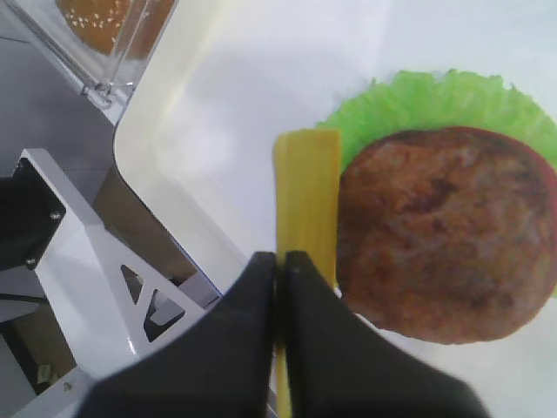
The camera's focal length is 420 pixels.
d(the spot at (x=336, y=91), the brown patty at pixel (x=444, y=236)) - 0.10 m
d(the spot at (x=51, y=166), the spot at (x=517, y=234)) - 0.44 m
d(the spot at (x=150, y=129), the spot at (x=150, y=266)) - 0.27 m
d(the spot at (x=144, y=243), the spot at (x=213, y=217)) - 1.39 m
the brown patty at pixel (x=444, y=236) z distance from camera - 0.17 m
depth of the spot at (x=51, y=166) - 0.45 m
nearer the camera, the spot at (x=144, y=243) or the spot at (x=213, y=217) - the spot at (x=213, y=217)
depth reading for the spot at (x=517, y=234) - 0.15 m
